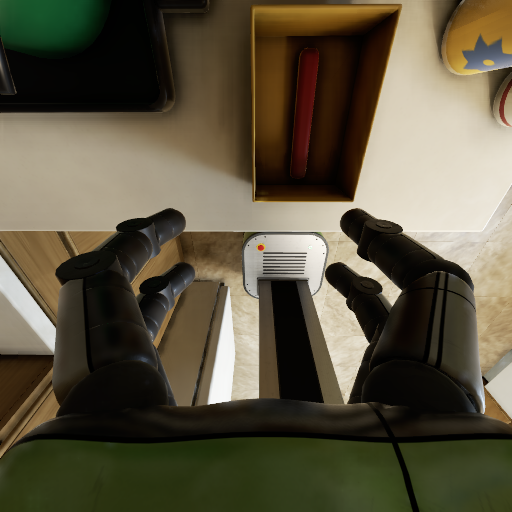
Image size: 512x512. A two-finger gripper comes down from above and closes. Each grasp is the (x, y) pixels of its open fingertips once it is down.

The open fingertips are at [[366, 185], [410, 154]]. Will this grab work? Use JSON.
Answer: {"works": false, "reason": "misses"}

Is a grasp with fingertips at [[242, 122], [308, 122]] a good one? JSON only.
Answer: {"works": true}

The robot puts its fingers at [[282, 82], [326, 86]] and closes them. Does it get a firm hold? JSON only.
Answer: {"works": true}

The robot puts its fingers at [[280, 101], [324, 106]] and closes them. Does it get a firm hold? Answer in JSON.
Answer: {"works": true}

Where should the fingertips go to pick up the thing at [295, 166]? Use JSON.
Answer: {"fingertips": [[284, 122], [317, 122]]}

